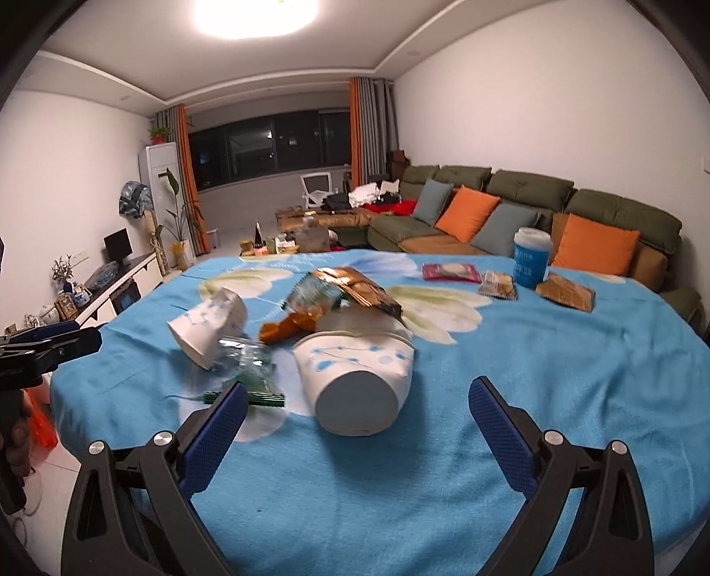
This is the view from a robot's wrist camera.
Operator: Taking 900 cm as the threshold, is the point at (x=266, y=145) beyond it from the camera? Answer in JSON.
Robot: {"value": false}
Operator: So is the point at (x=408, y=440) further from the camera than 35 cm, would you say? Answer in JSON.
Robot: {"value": false}
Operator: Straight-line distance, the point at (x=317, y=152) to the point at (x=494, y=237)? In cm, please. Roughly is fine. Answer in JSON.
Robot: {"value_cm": 385}
